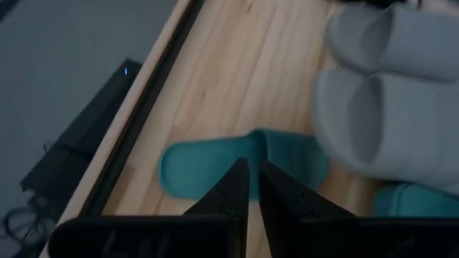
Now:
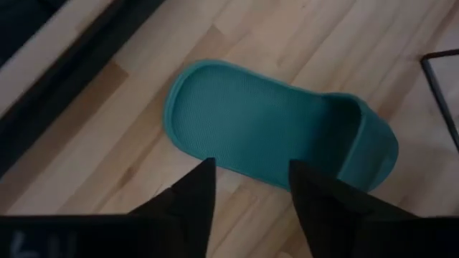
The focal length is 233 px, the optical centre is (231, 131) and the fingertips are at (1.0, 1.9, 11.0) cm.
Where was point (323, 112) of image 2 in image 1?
[252, 143]
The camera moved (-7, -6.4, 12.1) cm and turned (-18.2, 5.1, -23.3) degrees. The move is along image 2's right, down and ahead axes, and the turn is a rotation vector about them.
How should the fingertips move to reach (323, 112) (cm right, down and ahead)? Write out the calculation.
Same point in image 1: (252, 143)
Lens distortion: small
Corrected for the turn = (252, 143) rotated by (18.2, -5.1, 23.3) degrees = (241, 73)
Disparity in x = 241 - 323 = -82 px
Pixels from centre = 241 - 231 = 10 px
Depth = (focal length * move right - pixels from centre * move ahead) / disparity = (233 * (-7) - 10 * 12.1) / (-82) = (-1631 - 121) / (-82) = -1752 / (-82) = 21.4 cm
Right of the camera = (x - centre x) * depth / focal length = (323 - 231) * 21.4 / 233 = 8.4 cm
Down from the camera = (y - centre y) * depth / focal length = (112 - 131) * 21.4 / 233 = -1.7 cm
From the fingertips = (right, down, depth) - fingertips = (8.4, -1.7, 21.4) - (1.0, 1.9, 11.0) = (7.4, -3.6, 10.4) cm
Is that point where the fingertips would close? no
